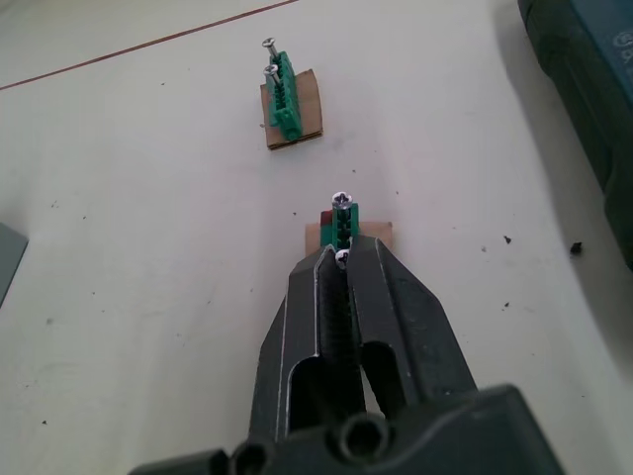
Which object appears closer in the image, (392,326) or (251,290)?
(392,326)

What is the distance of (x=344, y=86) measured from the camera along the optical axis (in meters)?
0.160

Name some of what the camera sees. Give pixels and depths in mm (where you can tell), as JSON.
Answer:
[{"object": "green holder", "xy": [343, 220], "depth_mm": 109}, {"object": "screw", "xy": [341, 256]}]

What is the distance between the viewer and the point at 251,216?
0.134 metres

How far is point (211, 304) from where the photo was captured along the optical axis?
120mm

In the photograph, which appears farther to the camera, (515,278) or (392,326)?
(515,278)

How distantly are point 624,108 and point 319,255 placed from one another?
0.095 meters

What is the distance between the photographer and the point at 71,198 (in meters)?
0.174

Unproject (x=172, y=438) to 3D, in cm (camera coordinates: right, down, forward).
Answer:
(-3.9, 5.5, 10.2)

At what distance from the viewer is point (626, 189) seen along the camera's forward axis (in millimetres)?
100

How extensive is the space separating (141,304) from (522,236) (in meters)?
0.127

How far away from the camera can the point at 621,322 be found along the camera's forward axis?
0.103 metres

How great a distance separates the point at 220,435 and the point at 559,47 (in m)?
0.163

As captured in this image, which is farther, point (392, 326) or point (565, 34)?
point (565, 34)

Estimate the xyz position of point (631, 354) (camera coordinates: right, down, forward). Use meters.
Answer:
(0.082, 0.031, 0.099)

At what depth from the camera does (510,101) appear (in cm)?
14.9

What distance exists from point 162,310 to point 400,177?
0.092 meters

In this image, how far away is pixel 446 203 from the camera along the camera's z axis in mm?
127
